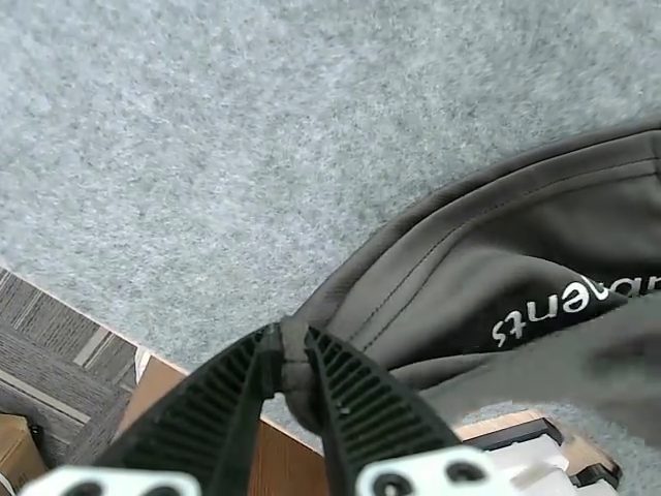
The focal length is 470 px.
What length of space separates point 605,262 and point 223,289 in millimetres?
166

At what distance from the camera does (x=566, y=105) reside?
0.591 feet

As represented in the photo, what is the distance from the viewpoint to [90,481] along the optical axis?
70mm

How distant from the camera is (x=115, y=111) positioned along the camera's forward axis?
6.84 inches

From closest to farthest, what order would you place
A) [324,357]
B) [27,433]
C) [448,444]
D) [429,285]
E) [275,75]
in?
[448,444] → [324,357] → [275,75] → [429,285] → [27,433]

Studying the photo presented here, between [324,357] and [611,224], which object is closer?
[324,357]

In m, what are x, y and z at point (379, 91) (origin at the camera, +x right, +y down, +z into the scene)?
(0.022, -0.056, 0.175)

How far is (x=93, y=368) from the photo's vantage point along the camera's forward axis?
1019mm

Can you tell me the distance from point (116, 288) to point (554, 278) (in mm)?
185

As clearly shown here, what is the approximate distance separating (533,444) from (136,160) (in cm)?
24.1

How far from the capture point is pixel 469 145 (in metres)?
0.185

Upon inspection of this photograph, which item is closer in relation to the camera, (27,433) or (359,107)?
(359,107)

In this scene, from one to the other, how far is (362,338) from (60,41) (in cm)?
15.6

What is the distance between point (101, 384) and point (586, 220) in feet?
3.537

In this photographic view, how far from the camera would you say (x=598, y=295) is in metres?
0.202

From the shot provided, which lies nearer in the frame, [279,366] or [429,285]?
[279,366]

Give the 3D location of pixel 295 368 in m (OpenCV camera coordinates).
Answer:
(-0.006, 0.030, 0.115)

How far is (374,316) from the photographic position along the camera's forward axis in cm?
19.2

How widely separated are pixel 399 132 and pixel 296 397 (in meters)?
0.111

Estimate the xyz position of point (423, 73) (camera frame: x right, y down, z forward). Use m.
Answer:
(0.038, -0.062, 0.173)

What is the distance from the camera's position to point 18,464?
3.297 feet

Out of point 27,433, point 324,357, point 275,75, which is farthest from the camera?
point 27,433

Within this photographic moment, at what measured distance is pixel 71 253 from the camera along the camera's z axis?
0.198m
